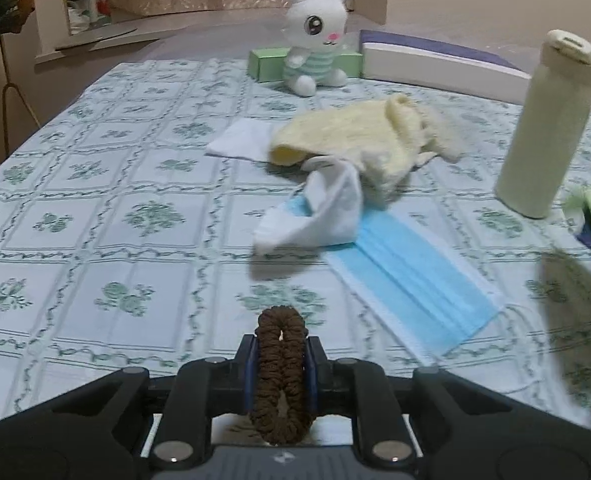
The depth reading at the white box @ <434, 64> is 22.9 inches.
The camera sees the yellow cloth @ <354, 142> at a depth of 12.7 inches.
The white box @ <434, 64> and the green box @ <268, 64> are 11.5 inches apart.
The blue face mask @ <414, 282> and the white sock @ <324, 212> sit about 3.0 inches from each other.
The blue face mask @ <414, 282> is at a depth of 9.4 inches.
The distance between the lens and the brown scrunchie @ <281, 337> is 5.9 inches.
